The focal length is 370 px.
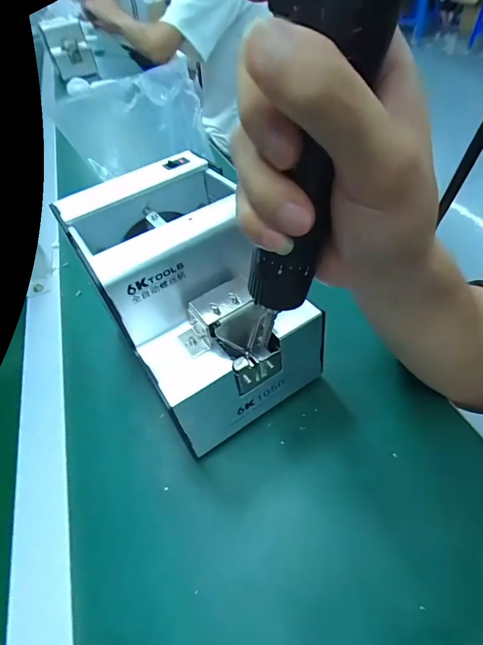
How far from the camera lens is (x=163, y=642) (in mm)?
206

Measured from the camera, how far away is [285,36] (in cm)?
11.6

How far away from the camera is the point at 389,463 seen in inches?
10.84

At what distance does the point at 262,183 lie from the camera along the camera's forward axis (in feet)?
0.482

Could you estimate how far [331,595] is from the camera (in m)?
0.227

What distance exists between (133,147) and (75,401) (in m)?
0.293

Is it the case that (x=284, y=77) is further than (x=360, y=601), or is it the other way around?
(x=360, y=601)

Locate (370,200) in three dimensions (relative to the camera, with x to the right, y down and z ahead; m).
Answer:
(0.047, -0.045, 0.135)

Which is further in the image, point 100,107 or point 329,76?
point 100,107

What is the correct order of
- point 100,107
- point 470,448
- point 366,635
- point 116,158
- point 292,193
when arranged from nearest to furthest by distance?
point 292,193 → point 366,635 → point 470,448 → point 100,107 → point 116,158

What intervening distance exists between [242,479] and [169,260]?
16.5cm

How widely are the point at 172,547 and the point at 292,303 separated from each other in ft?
0.595

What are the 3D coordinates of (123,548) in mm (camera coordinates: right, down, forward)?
(-79, 151, 246)

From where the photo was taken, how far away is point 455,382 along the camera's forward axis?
0.278m

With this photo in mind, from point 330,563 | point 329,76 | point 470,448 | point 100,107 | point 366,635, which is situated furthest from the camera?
point 100,107

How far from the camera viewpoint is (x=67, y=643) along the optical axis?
21.2 centimetres

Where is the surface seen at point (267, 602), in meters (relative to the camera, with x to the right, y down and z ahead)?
(0.016, 0.169, 0.222)

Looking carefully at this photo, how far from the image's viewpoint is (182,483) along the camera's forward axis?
0.887ft

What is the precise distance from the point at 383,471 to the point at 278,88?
25.9 centimetres

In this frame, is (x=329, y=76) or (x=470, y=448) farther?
(x=470, y=448)

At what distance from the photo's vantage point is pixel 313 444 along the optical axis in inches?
11.20

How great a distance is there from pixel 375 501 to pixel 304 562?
6.6cm

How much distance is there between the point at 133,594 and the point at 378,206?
256mm
